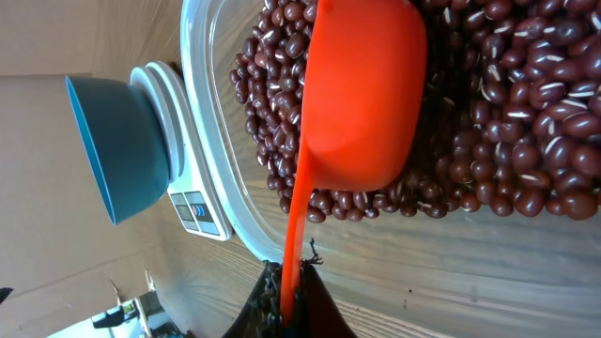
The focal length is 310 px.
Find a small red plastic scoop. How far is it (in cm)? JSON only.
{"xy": [366, 66], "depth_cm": 8.3}
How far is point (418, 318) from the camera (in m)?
0.17
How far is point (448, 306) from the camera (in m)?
0.15
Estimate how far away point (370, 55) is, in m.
0.08
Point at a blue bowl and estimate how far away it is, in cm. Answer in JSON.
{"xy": [114, 111], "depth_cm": 28.6}
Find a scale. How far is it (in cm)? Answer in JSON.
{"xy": [153, 78], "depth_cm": 32.2}
